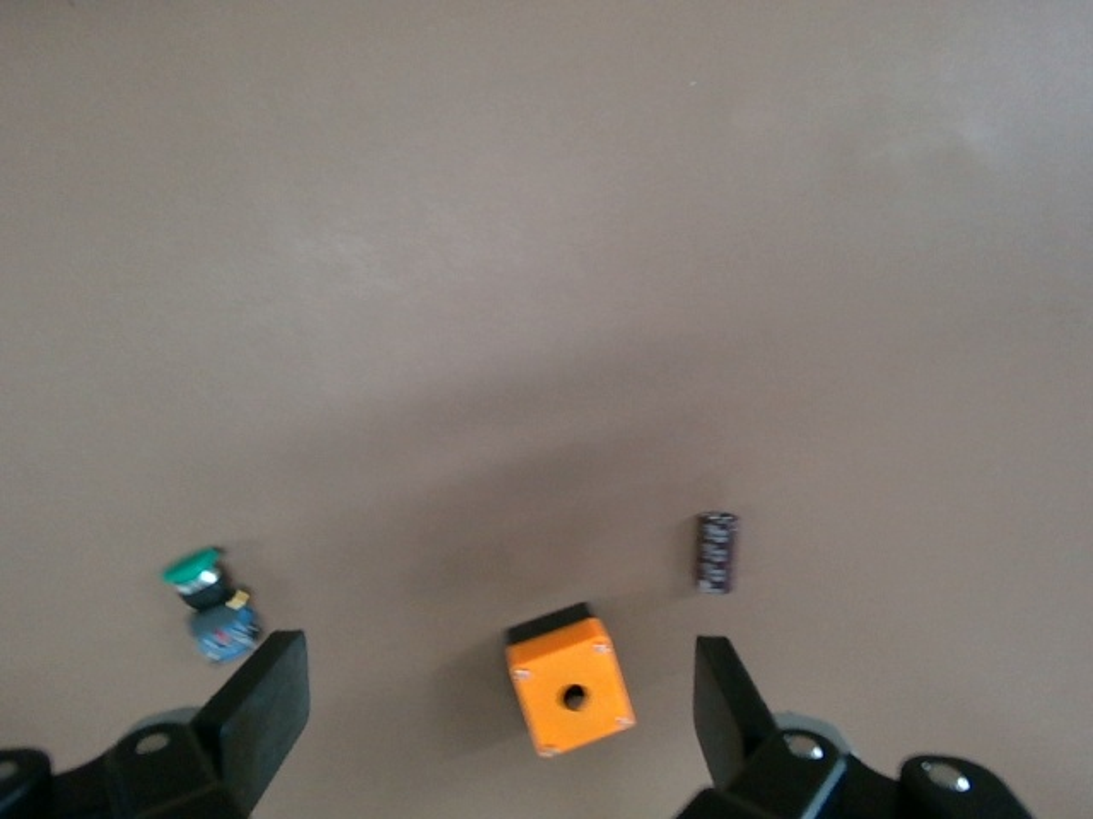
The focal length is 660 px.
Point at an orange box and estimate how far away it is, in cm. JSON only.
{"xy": [564, 664], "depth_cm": 48.4}
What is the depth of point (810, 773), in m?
0.098
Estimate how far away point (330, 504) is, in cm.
49.9
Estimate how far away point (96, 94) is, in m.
0.436
